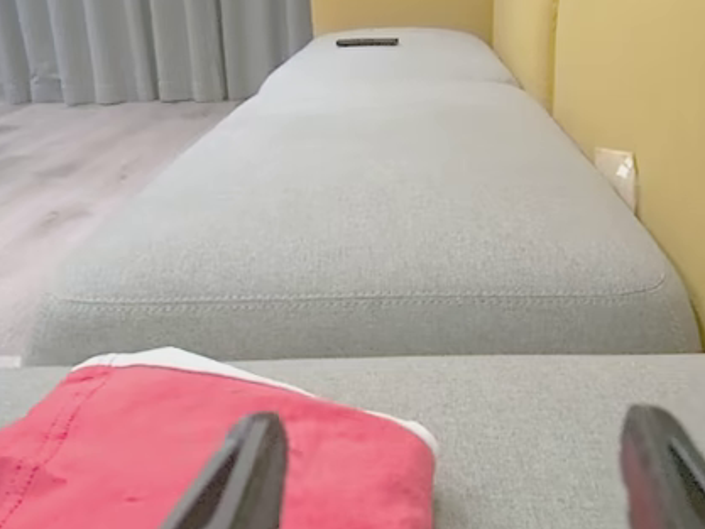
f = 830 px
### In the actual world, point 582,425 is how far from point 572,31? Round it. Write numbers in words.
one hundred nineteen centimetres

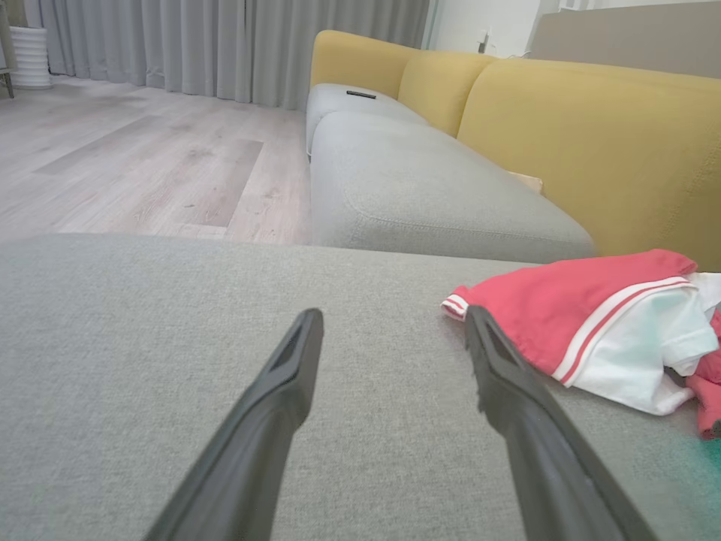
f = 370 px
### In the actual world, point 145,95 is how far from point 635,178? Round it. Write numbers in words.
three hundred thirty-three centimetres

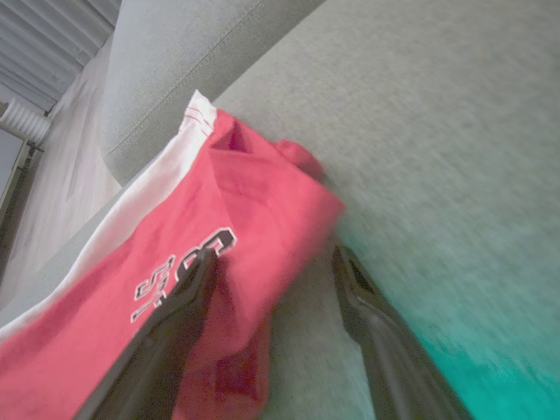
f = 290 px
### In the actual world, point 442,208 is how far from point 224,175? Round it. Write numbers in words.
eight centimetres

